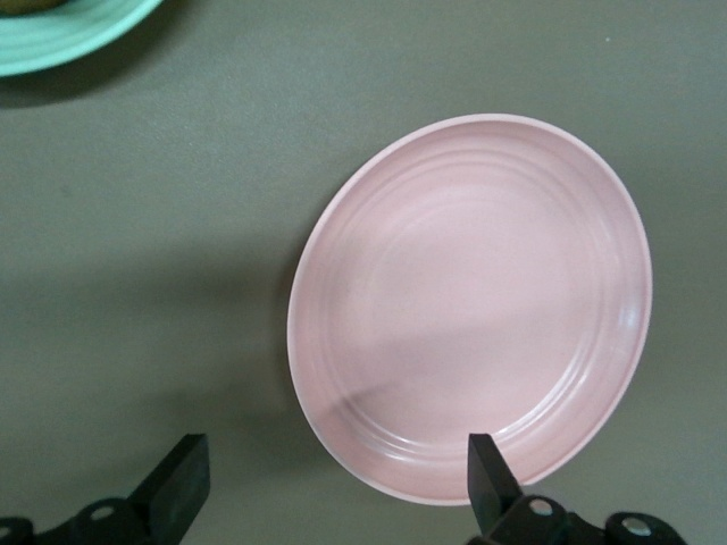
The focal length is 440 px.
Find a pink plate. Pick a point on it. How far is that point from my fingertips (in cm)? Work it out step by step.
Where the fingertips would meet: pixel (339, 444), depth ≈ 16.4 cm
Pink plate: pixel (477, 295), depth ≈ 23.9 cm
Ahead = object depth - fingertip depth = 23.9 - 16.4 = 7.5 cm
Right of the fingertips ≈ 7.0 cm
Down from the fingertips ≈ -5.2 cm
Straight-line distance = sqrt(ahead^2 + right^2 + down^2) = sqrt(7.5^2 + 7.0^2 + (-5.2)^2) = 11.5 cm
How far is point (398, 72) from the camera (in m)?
0.210
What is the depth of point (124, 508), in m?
0.106
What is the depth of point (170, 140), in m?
0.189
